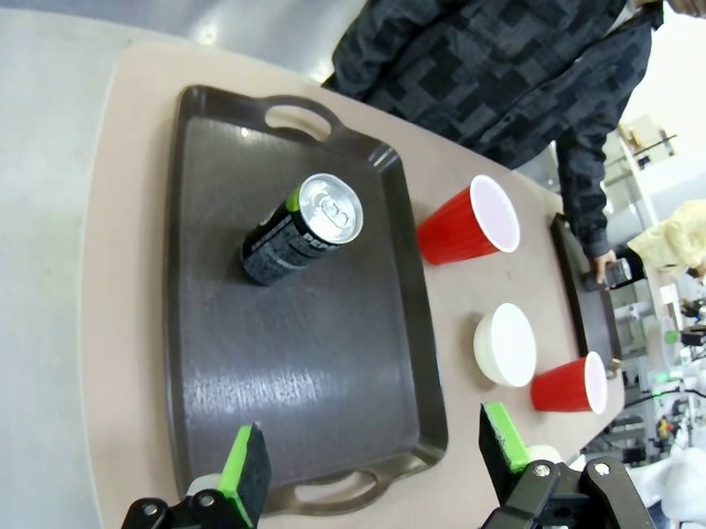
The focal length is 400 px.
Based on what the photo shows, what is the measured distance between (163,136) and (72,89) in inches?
4.25

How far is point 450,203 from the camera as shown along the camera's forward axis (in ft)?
1.501

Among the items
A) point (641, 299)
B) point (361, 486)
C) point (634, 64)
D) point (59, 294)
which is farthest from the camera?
point (641, 299)

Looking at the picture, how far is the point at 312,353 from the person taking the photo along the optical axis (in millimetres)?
372

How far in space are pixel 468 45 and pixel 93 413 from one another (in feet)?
2.153

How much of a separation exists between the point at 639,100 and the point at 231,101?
4.125 metres

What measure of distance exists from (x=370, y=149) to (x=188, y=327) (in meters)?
0.306

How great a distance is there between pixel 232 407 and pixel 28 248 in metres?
0.212

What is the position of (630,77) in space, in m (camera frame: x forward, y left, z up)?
(0.525, -0.513, 0.351)

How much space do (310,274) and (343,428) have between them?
155 millimetres

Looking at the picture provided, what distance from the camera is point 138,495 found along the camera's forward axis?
0.244 meters

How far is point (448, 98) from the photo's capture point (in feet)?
1.987

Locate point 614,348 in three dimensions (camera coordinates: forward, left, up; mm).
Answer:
(869, -707, -198)

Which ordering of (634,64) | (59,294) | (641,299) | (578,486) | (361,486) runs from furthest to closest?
1. (641,299)
2. (634,64)
3. (361,486)
4. (59,294)
5. (578,486)

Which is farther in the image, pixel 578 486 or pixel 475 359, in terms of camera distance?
pixel 475 359

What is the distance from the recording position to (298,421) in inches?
13.52

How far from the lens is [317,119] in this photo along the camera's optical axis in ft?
1.517

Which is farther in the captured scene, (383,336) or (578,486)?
(383,336)

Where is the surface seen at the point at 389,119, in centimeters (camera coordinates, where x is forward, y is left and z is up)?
(56.6, -6.7, 22.9)

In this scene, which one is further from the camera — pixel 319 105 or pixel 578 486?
pixel 319 105

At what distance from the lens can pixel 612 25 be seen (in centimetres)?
45.6

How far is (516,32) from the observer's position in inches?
19.52

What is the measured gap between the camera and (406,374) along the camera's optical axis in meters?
0.436
